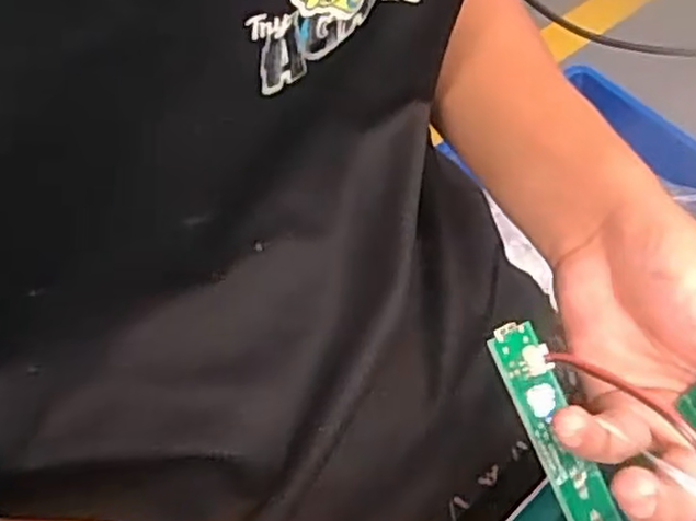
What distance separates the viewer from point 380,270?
1.093 feet

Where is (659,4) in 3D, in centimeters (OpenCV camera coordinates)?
(74.1, -60.8, 170.8)

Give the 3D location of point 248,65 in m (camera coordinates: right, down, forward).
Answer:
(-0.032, -0.065, 0.258)

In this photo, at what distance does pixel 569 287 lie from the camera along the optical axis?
0.942ft

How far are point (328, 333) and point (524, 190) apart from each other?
103 millimetres

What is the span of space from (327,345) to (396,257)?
0.151ft

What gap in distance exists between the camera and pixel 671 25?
1.679 meters

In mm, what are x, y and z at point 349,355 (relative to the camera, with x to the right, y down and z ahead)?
(2, 38, 326)

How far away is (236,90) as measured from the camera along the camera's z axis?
0.263 meters

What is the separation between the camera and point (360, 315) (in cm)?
33.0

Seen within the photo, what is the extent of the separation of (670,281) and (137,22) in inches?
7.21

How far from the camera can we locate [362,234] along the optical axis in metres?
0.336

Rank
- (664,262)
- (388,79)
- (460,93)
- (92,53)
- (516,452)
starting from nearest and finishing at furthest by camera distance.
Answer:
(92,53), (664,262), (388,79), (460,93), (516,452)

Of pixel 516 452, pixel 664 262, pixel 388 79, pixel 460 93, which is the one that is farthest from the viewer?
pixel 516 452

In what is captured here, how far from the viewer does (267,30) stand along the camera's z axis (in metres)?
0.252

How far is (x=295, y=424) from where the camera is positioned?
33.0 cm

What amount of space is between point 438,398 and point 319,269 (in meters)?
0.085

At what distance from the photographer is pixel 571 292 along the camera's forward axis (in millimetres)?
286

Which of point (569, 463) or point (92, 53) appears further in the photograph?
point (569, 463)

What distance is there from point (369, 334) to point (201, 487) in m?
0.085

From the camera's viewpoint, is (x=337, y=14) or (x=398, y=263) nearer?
(x=337, y=14)

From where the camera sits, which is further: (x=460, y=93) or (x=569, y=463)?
(x=460, y=93)

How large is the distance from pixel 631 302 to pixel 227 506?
17.4cm
